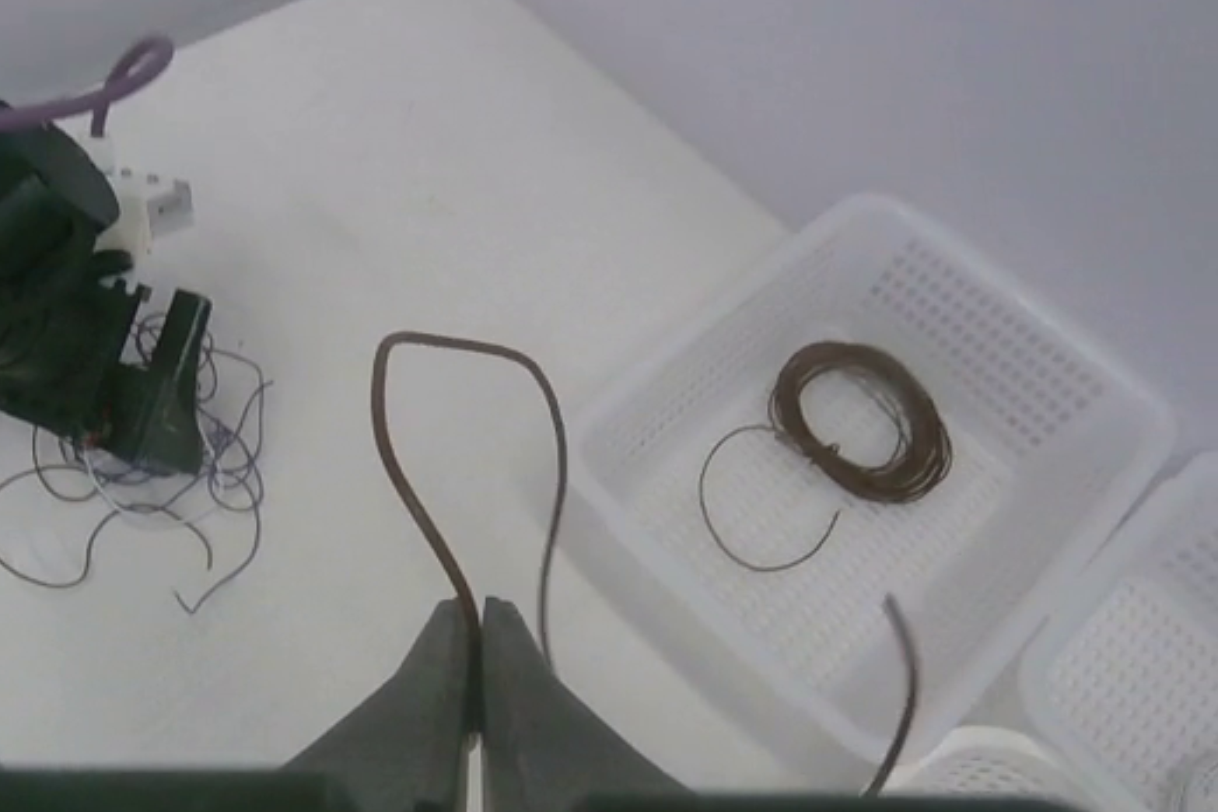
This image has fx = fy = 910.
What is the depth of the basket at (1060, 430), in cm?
63.6
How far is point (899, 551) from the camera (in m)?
0.63
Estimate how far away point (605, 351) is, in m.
0.69
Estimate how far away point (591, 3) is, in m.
0.80
